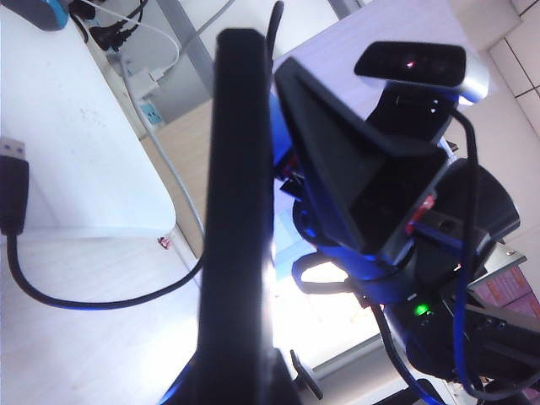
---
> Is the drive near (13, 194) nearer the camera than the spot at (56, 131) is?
yes
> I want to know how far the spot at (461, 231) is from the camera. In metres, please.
0.181 m
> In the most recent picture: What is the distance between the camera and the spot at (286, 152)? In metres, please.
0.178 m
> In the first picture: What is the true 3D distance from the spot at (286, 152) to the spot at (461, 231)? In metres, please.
0.091 m
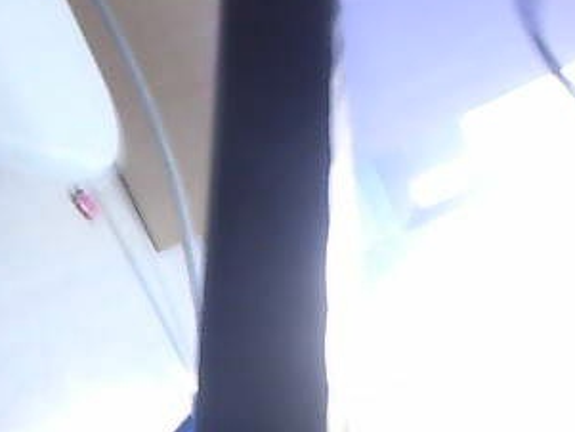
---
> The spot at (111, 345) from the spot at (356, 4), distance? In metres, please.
0.252 m
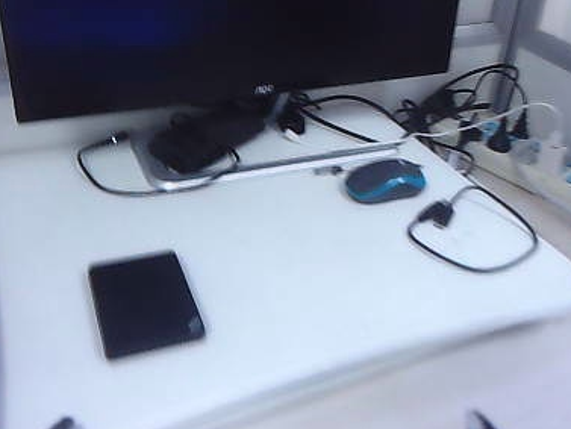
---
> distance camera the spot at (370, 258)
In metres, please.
0.708 m
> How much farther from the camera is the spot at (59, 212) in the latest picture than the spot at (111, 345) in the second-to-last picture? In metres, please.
0.308 m
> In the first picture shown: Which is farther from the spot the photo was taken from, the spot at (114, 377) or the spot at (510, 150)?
the spot at (510, 150)
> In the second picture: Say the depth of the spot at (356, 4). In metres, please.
0.537 m
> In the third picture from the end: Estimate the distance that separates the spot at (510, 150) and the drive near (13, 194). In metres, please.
3.352 m
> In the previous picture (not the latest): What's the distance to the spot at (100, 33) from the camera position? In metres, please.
0.573 m
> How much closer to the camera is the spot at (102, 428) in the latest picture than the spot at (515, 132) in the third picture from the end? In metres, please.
2.403 m
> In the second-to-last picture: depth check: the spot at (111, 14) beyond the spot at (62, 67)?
yes
